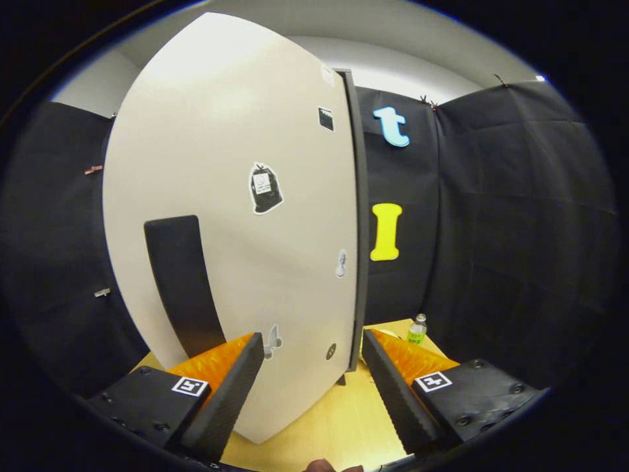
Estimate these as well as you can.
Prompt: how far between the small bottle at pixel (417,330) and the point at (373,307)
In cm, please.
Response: 44.4 centimeters.

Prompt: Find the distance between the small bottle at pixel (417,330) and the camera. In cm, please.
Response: 60.8 centimeters.

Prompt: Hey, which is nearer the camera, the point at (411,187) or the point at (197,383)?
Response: The point at (197,383).

